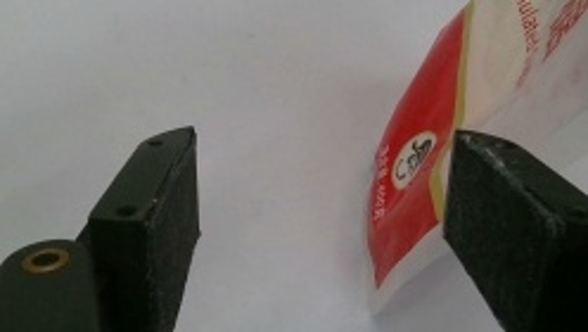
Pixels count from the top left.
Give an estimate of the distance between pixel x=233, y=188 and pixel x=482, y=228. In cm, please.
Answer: 12.1
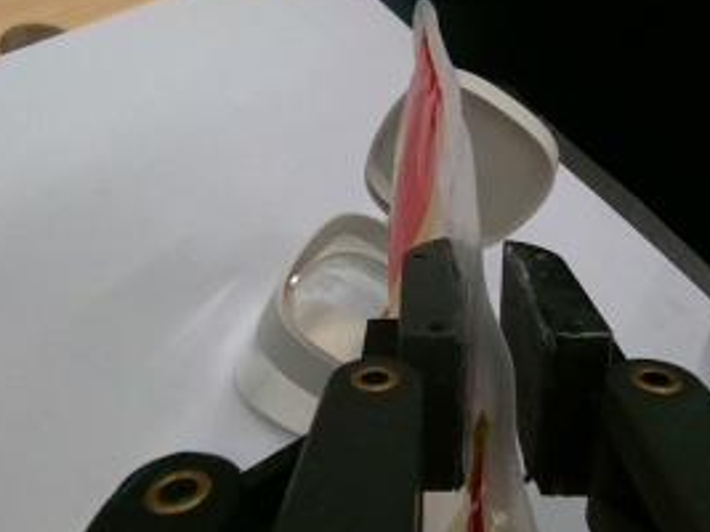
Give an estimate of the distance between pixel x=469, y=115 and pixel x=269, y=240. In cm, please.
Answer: 17.6
